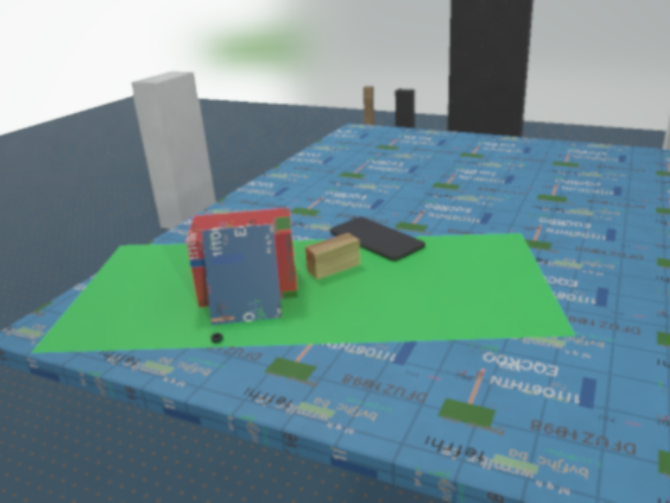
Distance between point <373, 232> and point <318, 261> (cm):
15.0 cm
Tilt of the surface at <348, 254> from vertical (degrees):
0°
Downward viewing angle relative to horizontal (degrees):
27°
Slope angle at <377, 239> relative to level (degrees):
0°
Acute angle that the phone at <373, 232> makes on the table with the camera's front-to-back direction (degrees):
39°
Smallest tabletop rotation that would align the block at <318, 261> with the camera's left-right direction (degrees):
31°
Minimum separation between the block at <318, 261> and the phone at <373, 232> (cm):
3.2 cm
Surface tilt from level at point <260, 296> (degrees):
65°
